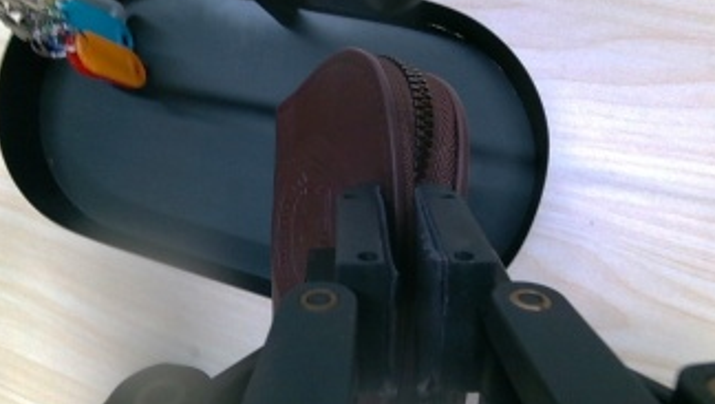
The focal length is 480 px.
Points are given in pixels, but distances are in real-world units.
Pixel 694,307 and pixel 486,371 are 0.193m apart.
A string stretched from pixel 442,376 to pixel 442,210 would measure 0.031m.
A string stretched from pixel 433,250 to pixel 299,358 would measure 0.033m.
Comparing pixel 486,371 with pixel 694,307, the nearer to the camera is pixel 486,371.
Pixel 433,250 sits 0.083m from the camera.
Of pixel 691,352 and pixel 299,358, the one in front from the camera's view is pixel 299,358.
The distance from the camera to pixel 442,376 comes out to 0.082m.
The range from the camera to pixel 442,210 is 0.095m.
